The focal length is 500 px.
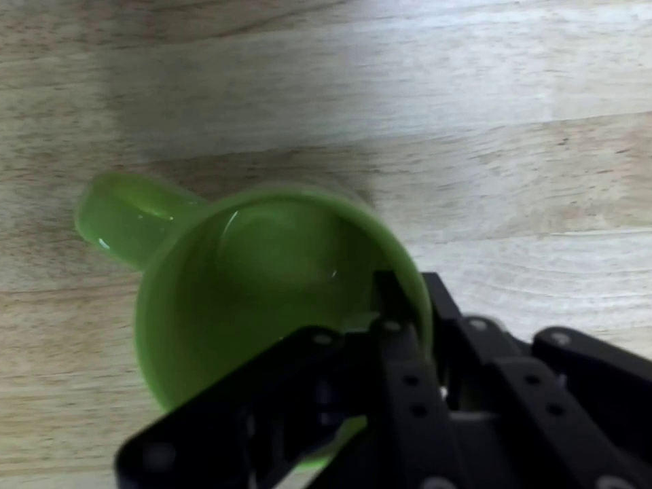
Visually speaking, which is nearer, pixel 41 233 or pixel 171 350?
pixel 171 350

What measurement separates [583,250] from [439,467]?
19.8 centimetres

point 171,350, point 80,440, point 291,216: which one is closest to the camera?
point 171,350

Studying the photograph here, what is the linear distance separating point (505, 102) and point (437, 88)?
0.102 feet

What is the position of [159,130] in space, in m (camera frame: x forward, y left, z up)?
(0.229, 0.077, 0.053)

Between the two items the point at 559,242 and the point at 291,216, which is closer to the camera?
the point at 291,216

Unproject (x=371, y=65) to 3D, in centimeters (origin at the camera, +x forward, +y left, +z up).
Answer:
(22.1, -2.0, 7.9)

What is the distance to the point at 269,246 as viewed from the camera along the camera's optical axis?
21.0cm

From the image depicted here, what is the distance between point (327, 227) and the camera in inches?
8.20

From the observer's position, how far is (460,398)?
0.424ft

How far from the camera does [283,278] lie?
0.214m

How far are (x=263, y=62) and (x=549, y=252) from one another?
0.159m

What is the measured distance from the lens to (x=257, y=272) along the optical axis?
0.211 metres

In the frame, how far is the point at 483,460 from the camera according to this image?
86mm

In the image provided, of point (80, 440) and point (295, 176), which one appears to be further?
point (80, 440)

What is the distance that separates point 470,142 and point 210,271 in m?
0.129

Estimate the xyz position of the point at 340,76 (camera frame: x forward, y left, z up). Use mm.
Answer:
(223, -6, 75)

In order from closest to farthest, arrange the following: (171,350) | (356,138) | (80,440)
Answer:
(171,350), (356,138), (80,440)

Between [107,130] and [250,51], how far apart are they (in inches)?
2.98

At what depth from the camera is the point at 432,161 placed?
230mm

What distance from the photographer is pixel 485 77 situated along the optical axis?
222 mm

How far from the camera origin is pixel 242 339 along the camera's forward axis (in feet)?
0.644
